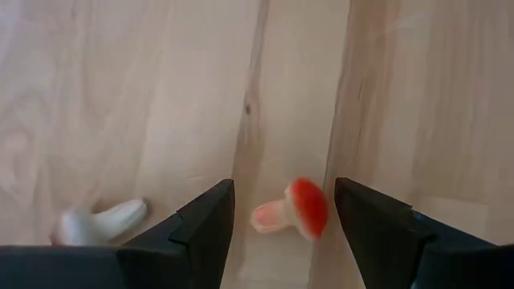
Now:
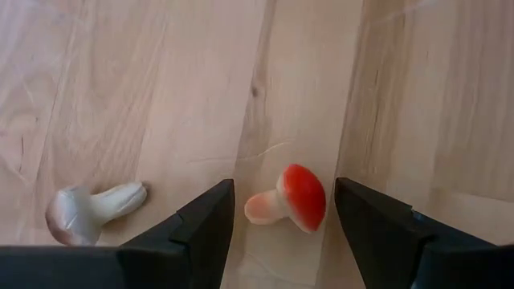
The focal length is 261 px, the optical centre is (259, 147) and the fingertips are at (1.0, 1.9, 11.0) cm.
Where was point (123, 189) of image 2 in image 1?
[125, 207]
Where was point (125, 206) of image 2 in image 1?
[128, 224]
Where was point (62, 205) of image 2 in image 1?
[67, 227]
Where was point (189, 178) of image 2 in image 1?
[188, 193]
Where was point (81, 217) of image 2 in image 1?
[86, 236]
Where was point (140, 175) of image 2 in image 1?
[139, 191]
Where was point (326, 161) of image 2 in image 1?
[316, 168]
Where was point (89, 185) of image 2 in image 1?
[88, 202]
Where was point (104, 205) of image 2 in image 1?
[107, 223]
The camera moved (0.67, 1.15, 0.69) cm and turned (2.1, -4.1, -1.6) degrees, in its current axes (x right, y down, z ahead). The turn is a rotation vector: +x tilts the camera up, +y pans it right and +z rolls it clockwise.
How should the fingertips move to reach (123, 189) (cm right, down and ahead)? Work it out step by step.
Match in image 1: (125, 207)
Lens distortion: small
With the camera's turn undone = (125, 207) rotated by (-2.1, 4.1, 1.6) degrees = (145, 212)
Parallax in y = 212 - 189 = 23 px
Pixels from centre = 212 - 147 = 65 px
Depth = (focal length * move down - pixels from centre * move ahead) / parallax = (261 * 1.15 - 65 * 0.69) / 23 = (300.15 - 44.85) / 23 = 255.3 / 23 = 11.1 cm
Right of the camera = (x - centre x) * depth / focal length = (123 - 259) * 11.1 / 261 = -5.8 cm
Down from the camera = (y - centre y) * depth / focal length = (189 - 147) * 11.1 / 261 = 1.8 cm
From the fingertips = (right, down, depth) - fingertips = (-5.8, 1.8, 11.1) - (1.0, 1.9, 11.0) = (-6.8, -0.1, 0.1) cm
Would the fingertips close on that exact spot? no
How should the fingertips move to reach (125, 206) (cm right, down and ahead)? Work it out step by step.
Match in image 1: (128, 224)
Lens distortion: small
With the camera's turn undone = (128, 224) rotated by (-2.1, 4.1, 1.6) degrees = (147, 228)
Parallax in x = 147 - 125 = 22 px
Pixels from centre = 147 - 259 = -112 px
Depth = (focal length * move right - pixels from centre * move ahead) / parallax = (261 * 0.67 - (-112) * 0.69) / 22 = (174.87 - (-77.28)) / 22 = 252.15 / 22 = 11.5 cm
Right of the camera = (x - centre x) * depth / focal length = (125 - 259) * 11.5 / 261 = -5.9 cm
Down from the camera = (y - centre y) * depth / focal length = (206 - 147) * 11.5 / 261 = 2.6 cm
From the fingertips = (right, down, depth) - fingertips = (-5.9, 2.6, 11.5) - (1.0, 1.9, 11.0) = (-6.9, 0.7, 0.5) cm
Would the fingertips close on that exact spot? no
